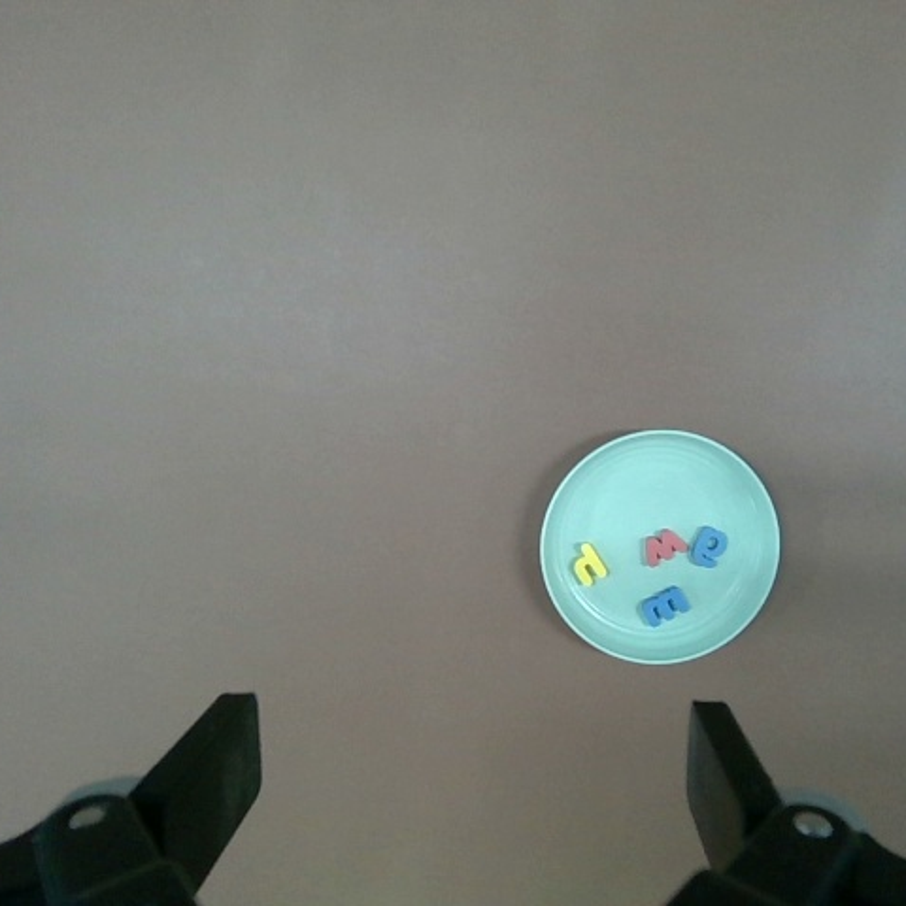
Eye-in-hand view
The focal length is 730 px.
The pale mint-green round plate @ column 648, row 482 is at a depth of 62.3 centimeters.
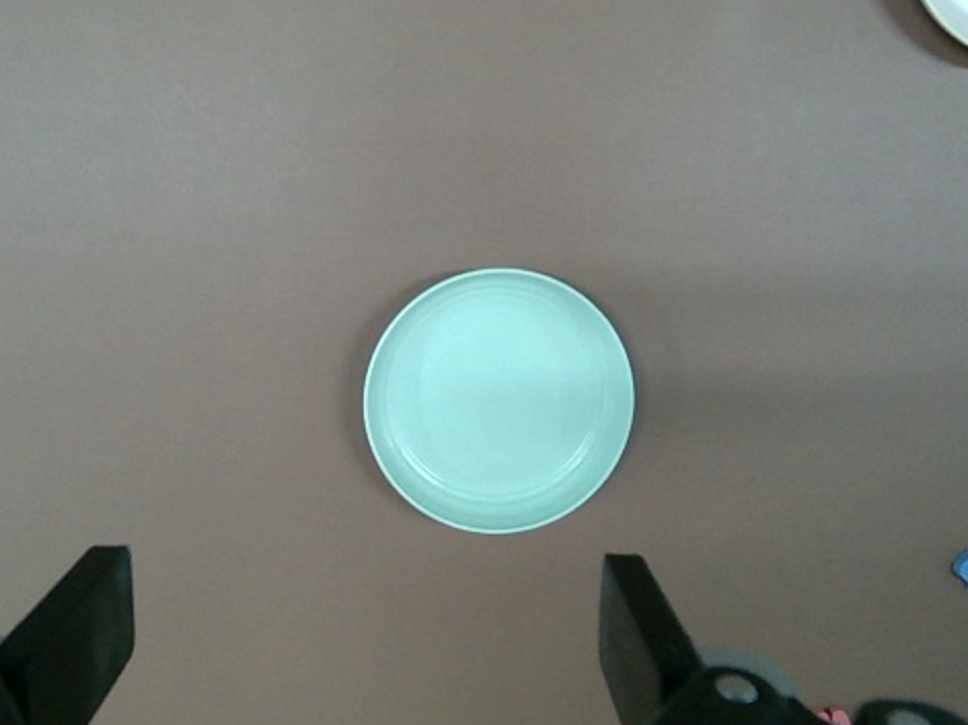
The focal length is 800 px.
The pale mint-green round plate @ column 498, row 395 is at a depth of 60.6 centimeters.
